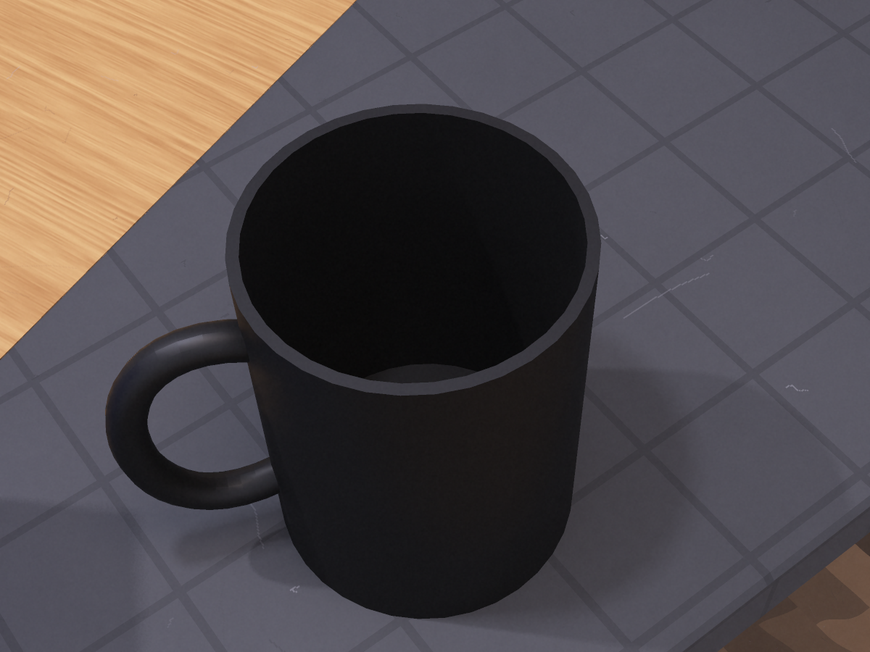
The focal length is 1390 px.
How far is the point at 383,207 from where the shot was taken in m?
0.356

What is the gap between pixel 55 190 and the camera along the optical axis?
464mm

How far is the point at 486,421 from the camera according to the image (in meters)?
0.297

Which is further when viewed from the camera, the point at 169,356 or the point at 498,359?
the point at 498,359

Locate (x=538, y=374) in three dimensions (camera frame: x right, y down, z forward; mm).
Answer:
(22, 10, 294)

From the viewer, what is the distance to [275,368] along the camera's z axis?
29.7cm

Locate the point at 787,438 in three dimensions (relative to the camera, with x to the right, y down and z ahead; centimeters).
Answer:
(10.2, 3.3, 40.2)

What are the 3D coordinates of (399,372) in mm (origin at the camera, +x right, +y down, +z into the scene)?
(-10, 14, 414)

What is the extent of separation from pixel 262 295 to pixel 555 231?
73mm

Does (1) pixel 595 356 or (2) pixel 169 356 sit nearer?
(2) pixel 169 356

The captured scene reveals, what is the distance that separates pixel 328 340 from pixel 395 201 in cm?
5.2

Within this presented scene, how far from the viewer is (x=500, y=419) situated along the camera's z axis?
0.299m

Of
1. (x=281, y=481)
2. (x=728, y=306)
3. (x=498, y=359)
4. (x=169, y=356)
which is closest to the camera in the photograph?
(x=169, y=356)

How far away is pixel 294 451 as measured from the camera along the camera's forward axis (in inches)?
12.75

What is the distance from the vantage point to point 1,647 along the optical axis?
0.370 m

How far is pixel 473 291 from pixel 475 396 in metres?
0.098

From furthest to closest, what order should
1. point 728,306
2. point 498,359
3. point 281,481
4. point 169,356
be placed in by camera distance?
1. point 728,306
2. point 498,359
3. point 281,481
4. point 169,356

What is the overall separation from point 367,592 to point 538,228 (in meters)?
0.106

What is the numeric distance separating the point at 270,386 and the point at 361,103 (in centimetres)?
20.0

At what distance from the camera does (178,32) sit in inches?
20.02

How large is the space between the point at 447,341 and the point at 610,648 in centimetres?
9.9

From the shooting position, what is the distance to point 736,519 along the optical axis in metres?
0.387
